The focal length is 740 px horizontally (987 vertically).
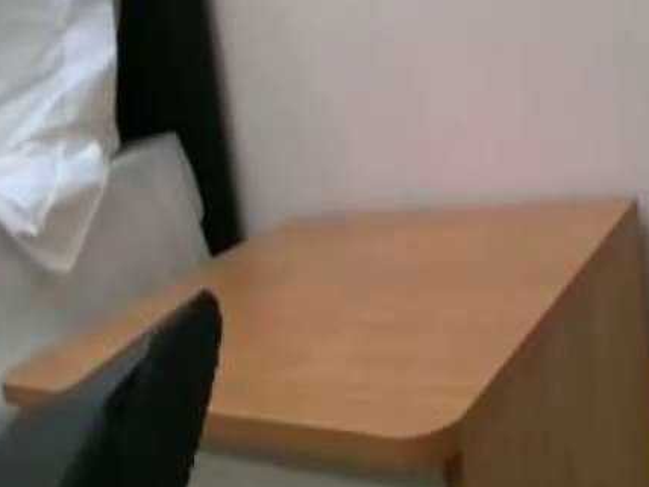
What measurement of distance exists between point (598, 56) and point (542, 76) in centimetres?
5.5

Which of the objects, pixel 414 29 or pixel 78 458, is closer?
pixel 78 458

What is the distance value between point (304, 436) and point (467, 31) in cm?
37.4

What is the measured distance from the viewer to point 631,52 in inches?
22.39

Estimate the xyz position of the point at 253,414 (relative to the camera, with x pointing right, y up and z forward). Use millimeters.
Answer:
(-36, -69, 425)

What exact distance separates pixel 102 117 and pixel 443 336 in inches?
18.08

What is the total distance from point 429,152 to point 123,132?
36.5 centimetres

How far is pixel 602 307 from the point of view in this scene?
20.54 inches

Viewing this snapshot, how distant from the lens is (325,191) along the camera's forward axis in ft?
2.691

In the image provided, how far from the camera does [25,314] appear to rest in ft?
2.281

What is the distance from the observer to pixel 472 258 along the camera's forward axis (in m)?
0.569

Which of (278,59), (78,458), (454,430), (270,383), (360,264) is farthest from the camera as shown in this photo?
(278,59)

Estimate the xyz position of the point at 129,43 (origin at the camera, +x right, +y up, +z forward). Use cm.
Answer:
(-21.1, 16.8, 86.1)

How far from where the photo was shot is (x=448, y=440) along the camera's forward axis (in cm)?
36.0

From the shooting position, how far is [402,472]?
382mm

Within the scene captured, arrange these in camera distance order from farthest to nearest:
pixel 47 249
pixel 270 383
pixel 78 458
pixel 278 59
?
pixel 278 59, pixel 47 249, pixel 270 383, pixel 78 458

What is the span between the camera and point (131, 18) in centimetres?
85.6

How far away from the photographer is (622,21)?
568 mm

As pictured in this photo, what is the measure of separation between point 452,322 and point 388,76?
30.9 cm

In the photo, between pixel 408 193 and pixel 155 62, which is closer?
pixel 408 193

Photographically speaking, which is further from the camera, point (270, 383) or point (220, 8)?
point (220, 8)

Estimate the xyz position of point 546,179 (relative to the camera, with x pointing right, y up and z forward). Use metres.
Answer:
(0.201, 0.042, 0.645)

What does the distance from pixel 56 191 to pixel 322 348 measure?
1.097ft
